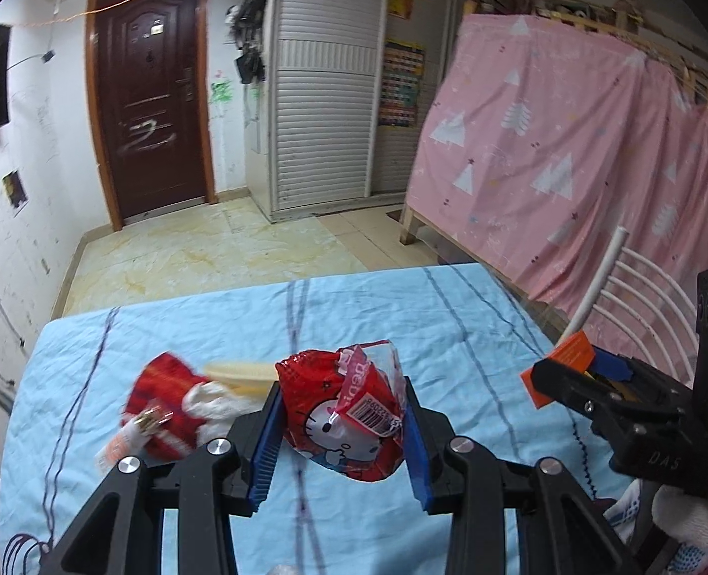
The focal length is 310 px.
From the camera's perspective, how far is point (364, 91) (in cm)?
176.8

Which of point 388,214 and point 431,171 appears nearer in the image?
point 431,171

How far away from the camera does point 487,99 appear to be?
4.005 ft

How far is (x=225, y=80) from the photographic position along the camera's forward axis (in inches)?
68.99

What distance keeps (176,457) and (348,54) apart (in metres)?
2.12

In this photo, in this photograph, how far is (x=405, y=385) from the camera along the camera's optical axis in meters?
0.11

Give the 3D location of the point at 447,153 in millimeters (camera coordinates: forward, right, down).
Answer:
(1467, 495, -712)

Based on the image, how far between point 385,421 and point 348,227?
202.2 centimetres

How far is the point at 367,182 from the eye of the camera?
2234mm

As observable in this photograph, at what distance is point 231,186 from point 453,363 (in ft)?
8.23

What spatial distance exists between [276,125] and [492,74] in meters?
1.25

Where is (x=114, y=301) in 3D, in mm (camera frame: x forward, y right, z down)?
(1311, -1301, 49)

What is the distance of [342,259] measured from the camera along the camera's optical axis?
1756 millimetres

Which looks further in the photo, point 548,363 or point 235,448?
point 548,363

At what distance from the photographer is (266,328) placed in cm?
27.8

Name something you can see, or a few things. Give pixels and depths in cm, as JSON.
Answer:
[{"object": "blue tablecloth", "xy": [390, 311], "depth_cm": 31.0}, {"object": "crumpled white tissue", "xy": [214, 404], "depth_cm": 17.4}, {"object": "small tube", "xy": [132, 434], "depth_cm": 14.9}, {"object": "pale yellow lid", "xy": [239, 371], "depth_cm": 19.0}, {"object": "pink curtain", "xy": [565, 156], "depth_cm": 101.1}, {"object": "dark door", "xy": [149, 101], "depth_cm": 156.2}]

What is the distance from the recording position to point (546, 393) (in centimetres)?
13.3

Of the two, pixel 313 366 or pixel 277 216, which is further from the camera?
pixel 277 216
